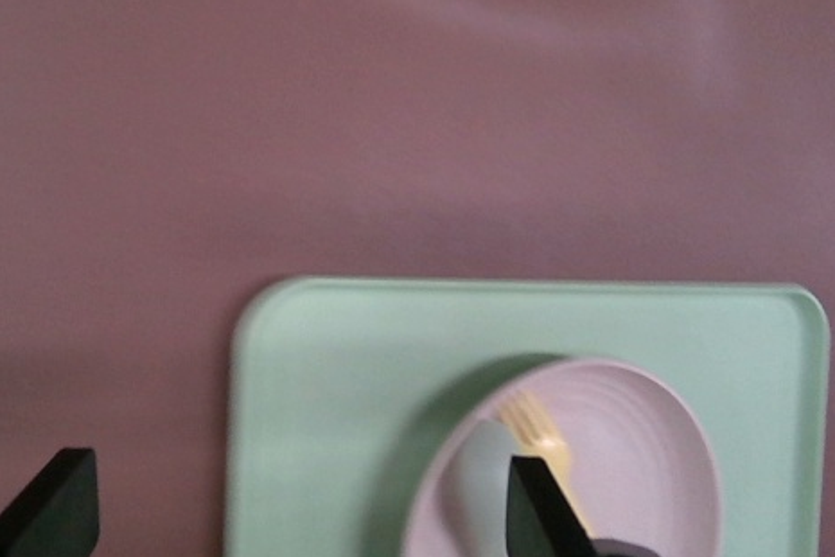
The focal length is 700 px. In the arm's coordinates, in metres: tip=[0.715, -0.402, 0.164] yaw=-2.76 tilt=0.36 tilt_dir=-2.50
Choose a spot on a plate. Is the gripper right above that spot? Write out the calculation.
Plate: pixel (647, 478)
Where the gripper would land: (205, 371)
Gap right in the picture ≈ 0.238 m
Gap up in the picture ≈ -0.078 m
Picture right, in the arm's axes = (cos(yaw), sin(yaw)) = (cos(-2.76), sin(-2.76)) = (-0.928, -0.372)
Picture up, in the arm's axes = (-sin(yaw), cos(yaw)) = (0.372, -0.928)
Move = gap right * picture right + gap up * picture up = 0.238 * (-0.928, -0.372) + (-0.078) * (0.372, -0.928) = (-0.250, -0.016) m
Goal = tip + move = (0.715, -0.402) + (-0.250, -0.016) = (0.465, -0.418) m
Length of the move = sqrt((-0.250)^2 + (-0.016)^2) = 0.251 m
Lined up (within 0.02 m)? 0.251 >= 0.02, so no
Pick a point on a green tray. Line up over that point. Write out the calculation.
Green tray: pixel (360, 374)
Where the gripper would land: (205, 371)
Gap right in the picture ≈ 0.075 m
Gap up in the picture ≈ -0.007 m
Picture right, in the arm's axes = (cos(yaw), sin(yaw)) = (cos(-2.76), sin(-2.76)) = (-0.928, -0.372)
Picture up, in the arm's axes = (-sin(yaw), cos(yaw)) = (0.372, -0.928)
Move = gap right * picture right + gap up * picture up = 0.075 * (-0.928, -0.372) + (-0.007) * (0.372, -0.928) = (-0.072, -0.021) m
Goal = tip + move = (0.715, -0.402) + (-0.072, -0.021) = (0.643, -0.423) m
Length of the move = sqrt((-0.072)^2 + (-0.021)^2) = 0.075 m
Lined up to begin with (within 0.02 m)? 0.075 >= 0.02, so no
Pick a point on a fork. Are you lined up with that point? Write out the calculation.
Fork: pixel (523, 412)
Where the gripper would land: (205, 371)
Gap right in the picture ≈ 0.155 m
Gap up in the picture ≈ -0.031 m
Picture right, in the arm's axes = (cos(yaw), sin(yaw)) = (cos(-2.76), sin(-2.76)) = (-0.928, -0.372)
Picture up, in the arm's axes = (-sin(yaw), cos(yaw)) = (0.372, -0.928)
Move = gap right * picture right + gap up * picture up = 0.155 * (-0.928, -0.372) + (-0.031) * (0.372, -0.928) = (-0.155, -0.029) m
Goal = tip + move = (0.715, -0.402) + (-0.155, -0.029) = (0.560, -0.431) m
Length of the move = sqrt((-0.155)^2 + (-0.029)^2) = 0.158 m
Lined up (within 0.02 m)? 0.158 >= 0.02, so no
